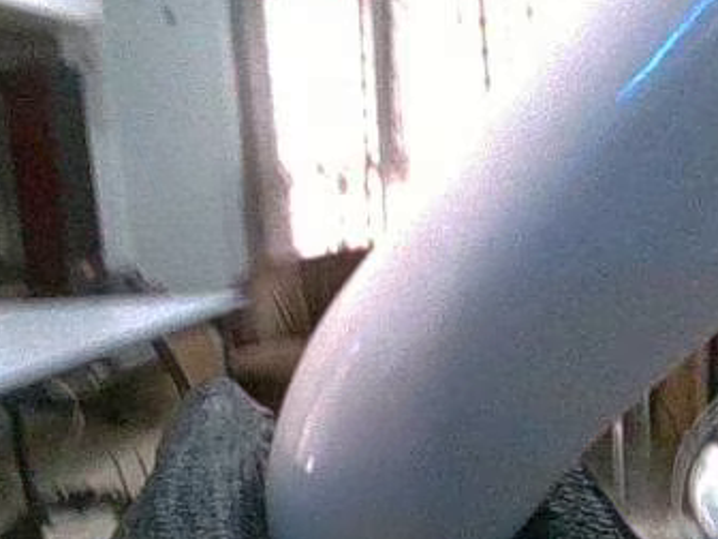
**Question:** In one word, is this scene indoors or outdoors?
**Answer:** Indoors

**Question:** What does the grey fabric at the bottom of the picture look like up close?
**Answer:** Speckled dark and light grey

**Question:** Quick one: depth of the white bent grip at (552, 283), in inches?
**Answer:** 2.6 inches.

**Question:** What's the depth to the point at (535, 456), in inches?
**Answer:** 2.6 inches.

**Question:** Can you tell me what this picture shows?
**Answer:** A large, smooth, pale curved object fills the right side of a room, with speckled grey fabric below it, a white flat surface on the left and bright windows behind.

